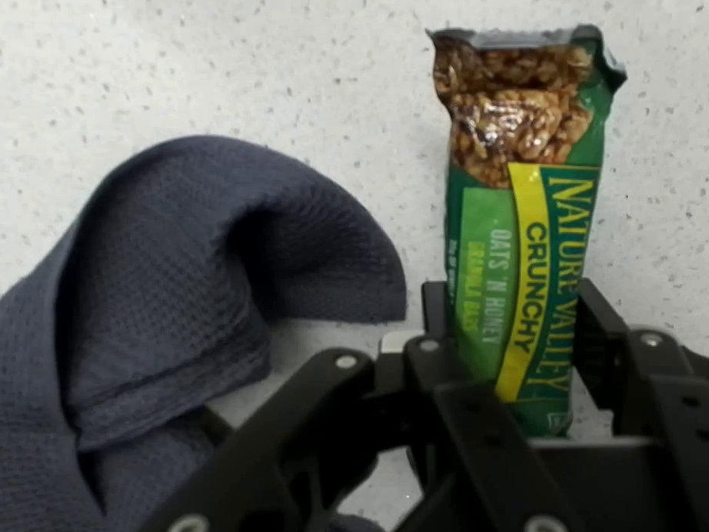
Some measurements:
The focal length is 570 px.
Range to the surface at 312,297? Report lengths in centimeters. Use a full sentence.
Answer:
The surface at 312,297 lies at roughly 24.4 centimeters from the camera.
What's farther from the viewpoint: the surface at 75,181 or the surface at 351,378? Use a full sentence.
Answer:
In terms of distance to the camera, between the surface at 75,181 and the surface at 351,378 the larger belongs to the surface at 75,181.
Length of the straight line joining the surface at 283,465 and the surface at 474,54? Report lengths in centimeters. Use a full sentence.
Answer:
Taking depth into account, the surface at 283,465 and the surface at 474,54 are 10.4 centimeters apart.
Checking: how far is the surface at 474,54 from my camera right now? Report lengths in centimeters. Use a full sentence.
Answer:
The surface at 474,54 lies at roughly 13.8 centimeters from the camera.
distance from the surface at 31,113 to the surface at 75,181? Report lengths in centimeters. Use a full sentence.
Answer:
The distance of the surface at 31,113 from the surface at 75,181 is about 3.2 centimeters.
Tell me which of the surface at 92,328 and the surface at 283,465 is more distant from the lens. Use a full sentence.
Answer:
From the camera's viewpoint, the farther of the surface at 92,328 and the surface at 283,465 is the surface at 92,328.
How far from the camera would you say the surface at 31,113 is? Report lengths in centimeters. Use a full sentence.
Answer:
The scene depth at the surface at 31,113 is 25.0 centimeters.
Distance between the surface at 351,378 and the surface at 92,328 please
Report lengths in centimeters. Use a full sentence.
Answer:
Measured in 3D, the distance from the surface at 351,378 to the surface at 92,328 is 12.0 centimeters.
